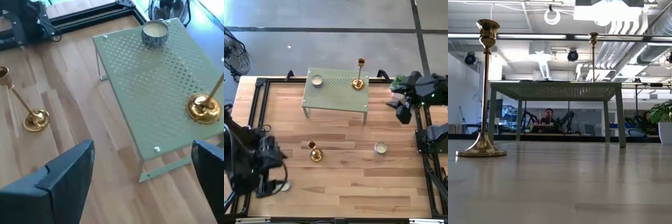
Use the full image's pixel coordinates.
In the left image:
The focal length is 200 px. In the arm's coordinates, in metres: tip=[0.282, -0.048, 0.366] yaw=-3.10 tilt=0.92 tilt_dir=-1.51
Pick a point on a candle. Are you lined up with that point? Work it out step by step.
Candle: at (155, 32)
Going straight down, the gripper lands at: (137, 214)
Offset right in the picture ≈ 0.046 m
Offset up in the picture ≈ 0.346 m
Picture right, in the arm's axes = (cos(yaw), sin(yaw)) = (cos(-3.10), sin(-3.10)) = (-0.999, -0.042)
Picture up, in the arm's axes = (-sin(yaw), cos(yaw)) = (0.042, -0.999)
Move = offset right * picture right + offset up * picture up = 0.046 * (-0.999, -0.042) + 0.346 * (0.042, -0.999) = (-0.031, -0.348) m
Goal = tip + move = (0.282, -0.048) + (-0.031, -0.348) = (0.251, -0.396) m
Length of the move = sqrt((-0.031)^2 + (-0.348)^2) = 0.349 m
Lined up (within 0.02 m)? 0.349 >= 0.02, so no
